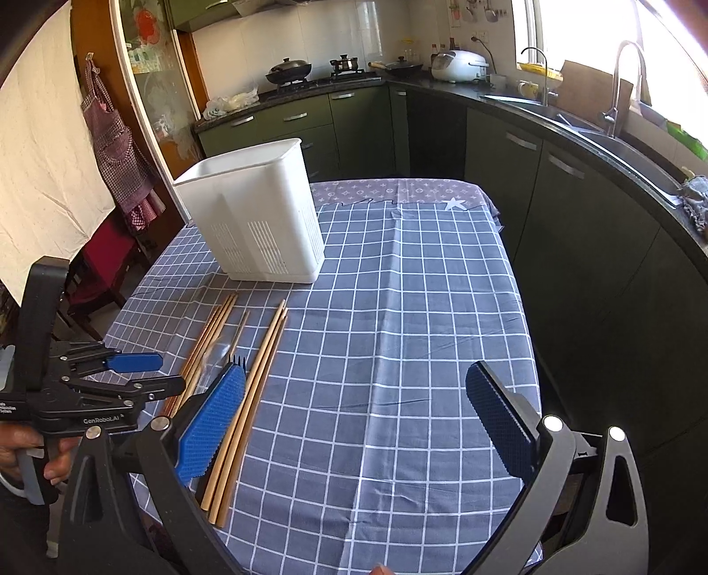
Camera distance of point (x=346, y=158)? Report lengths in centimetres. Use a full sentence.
From the viewpoint of this photo, point (x=346, y=158) is 175.5 cm away.
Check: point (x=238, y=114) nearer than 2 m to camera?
Yes
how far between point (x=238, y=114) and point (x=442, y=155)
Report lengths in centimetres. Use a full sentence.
Point (x=238, y=114) and point (x=442, y=155) sit about 125.2 cm from each other.
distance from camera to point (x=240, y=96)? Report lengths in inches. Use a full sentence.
Along the camera's viewing axis, point (x=240, y=96) is 56.0 in out.
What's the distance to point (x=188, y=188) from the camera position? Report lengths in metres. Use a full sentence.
Seen from the camera, point (x=188, y=188) lies at a depth of 0.233 m.
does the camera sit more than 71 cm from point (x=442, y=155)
Yes
